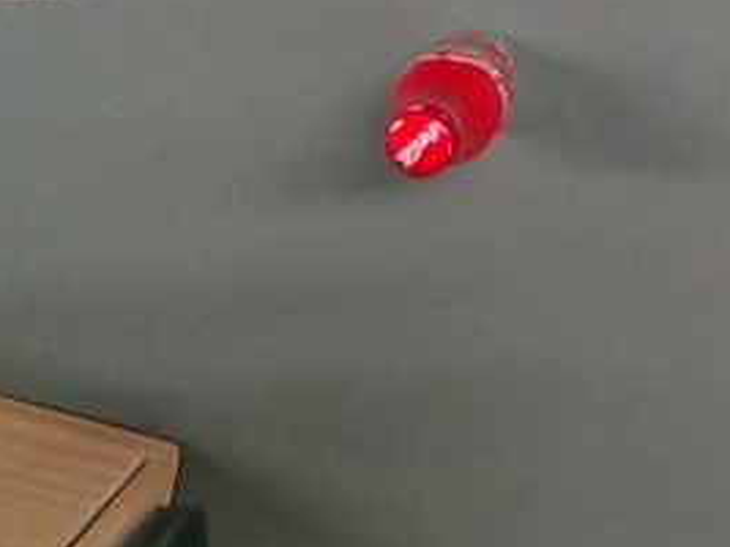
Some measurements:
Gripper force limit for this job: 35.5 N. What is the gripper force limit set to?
35.5 N

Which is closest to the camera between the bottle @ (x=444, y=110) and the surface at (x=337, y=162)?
The bottle @ (x=444, y=110) is nearer.

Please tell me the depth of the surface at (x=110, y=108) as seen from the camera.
I'd say 24.2 inches.

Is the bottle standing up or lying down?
Standing upright

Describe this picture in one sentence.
A bottle with a red cap and red label stands on a plain grey surface, with the corner of a wooden board at the lower left and a dark, blurry shape at the bottom edge.

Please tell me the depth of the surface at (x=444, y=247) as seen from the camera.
Close to 23.9 inches.

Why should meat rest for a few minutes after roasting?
Resting helps the meat keep more of its juices when it is cut.

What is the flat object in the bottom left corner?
A wooden board with a groove

